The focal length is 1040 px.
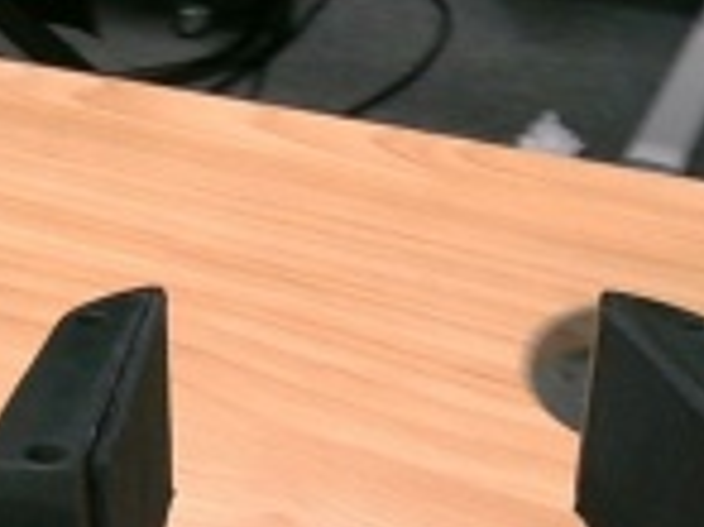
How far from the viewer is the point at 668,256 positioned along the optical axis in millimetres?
307

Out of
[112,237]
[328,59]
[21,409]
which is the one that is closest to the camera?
[21,409]

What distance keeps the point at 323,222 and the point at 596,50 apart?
134.0cm

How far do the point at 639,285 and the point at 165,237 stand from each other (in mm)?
145

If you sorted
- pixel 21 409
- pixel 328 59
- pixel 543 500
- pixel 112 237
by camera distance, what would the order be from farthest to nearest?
pixel 328 59, pixel 112 237, pixel 543 500, pixel 21 409

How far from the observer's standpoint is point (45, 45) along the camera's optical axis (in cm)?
144.8

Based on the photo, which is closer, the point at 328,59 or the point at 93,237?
the point at 93,237

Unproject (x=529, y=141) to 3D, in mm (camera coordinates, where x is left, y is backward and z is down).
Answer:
(-234, -1425, -161)

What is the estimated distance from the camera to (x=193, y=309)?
30.6cm

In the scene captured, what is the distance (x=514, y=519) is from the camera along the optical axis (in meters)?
0.245

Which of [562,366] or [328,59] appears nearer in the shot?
[562,366]

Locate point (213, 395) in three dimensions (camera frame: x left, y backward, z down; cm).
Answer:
(3.8, -28.0, 3.6)

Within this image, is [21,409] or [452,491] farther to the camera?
[452,491]

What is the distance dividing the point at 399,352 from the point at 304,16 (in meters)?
1.503

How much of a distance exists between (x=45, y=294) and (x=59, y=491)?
255 millimetres

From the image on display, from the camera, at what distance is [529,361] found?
0.922 ft

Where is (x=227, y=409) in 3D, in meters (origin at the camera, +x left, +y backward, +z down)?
(0.034, -0.276, 0.039)

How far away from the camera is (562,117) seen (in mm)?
1463

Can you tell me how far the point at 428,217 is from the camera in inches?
12.94

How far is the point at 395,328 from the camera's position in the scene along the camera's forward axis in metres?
0.293

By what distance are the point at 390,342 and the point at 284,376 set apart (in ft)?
0.102

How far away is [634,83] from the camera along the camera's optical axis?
1512 millimetres

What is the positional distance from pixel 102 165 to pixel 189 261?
0.064 meters
